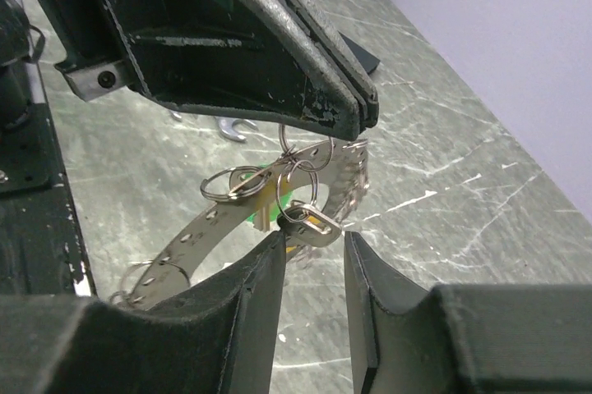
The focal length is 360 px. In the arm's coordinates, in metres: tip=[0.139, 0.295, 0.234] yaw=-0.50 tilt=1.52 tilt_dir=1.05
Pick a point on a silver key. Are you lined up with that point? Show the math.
Silver key: pixel (318, 230)
Going straight down, the gripper lands at: (314, 240)
Gap right in the image ~ 0.000 m
Gap up in the image ~ 0.001 m
Image right, in the arm's axes = (cos(yaw), sin(yaw)) = (cos(-0.50), sin(-0.50)) = (0.878, -0.479)
Image up, in the arm's axes = (-sin(yaw), cos(yaw)) = (0.479, 0.878)
Move = gap right * image right + gap up * image up = 0.000 * (0.878, -0.479) + 0.001 * (0.479, 0.878) = (0.000, 0.001) m
New position = tip + move = (0.139, 0.295) + (0.000, 0.001) = (0.139, 0.296) m
Length of the move = sqrt(0.000**2 + 0.001**2) = 0.001 m
Lined up (within 0.02 m)? 0.001 < 0.02, so yes
